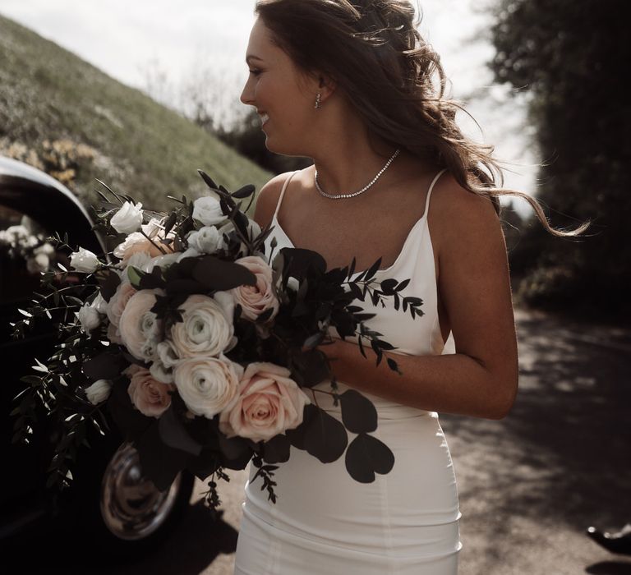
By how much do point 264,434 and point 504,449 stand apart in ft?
19.3

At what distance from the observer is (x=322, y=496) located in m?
2.14

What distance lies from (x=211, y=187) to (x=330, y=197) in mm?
772

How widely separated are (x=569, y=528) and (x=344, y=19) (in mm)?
4137

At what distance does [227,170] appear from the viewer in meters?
17.9

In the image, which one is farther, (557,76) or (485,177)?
(557,76)

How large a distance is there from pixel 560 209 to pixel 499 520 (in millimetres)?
14047

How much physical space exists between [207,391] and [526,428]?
689 centimetres

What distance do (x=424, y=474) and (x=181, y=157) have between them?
14.2 metres

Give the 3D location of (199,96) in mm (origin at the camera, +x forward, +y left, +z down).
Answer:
(32031, 4647, -7636)

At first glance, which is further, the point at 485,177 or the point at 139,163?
the point at 139,163

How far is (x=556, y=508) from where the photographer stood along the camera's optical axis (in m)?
5.59

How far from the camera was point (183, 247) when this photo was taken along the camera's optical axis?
5.71ft

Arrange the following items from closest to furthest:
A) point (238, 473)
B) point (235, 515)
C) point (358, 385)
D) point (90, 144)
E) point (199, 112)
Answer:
point (358, 385)
point (235, 515)
point (238, 473)
point (90, 144)
point (199, 112)

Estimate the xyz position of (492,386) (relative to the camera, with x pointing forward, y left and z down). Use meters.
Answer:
(2.05, -0.45, 0.25)

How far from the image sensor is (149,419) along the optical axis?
1711 mm

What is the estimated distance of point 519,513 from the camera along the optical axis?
5.47 m

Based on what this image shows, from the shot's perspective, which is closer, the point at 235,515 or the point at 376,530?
the point at 376,530

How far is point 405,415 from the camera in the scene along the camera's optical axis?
86.0 inches

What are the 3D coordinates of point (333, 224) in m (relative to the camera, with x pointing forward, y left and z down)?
(2.35, -0.05, -0.18)

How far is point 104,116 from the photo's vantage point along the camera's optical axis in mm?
15008

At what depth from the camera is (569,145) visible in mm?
15281

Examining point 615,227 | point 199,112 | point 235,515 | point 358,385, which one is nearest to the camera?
point 358,385
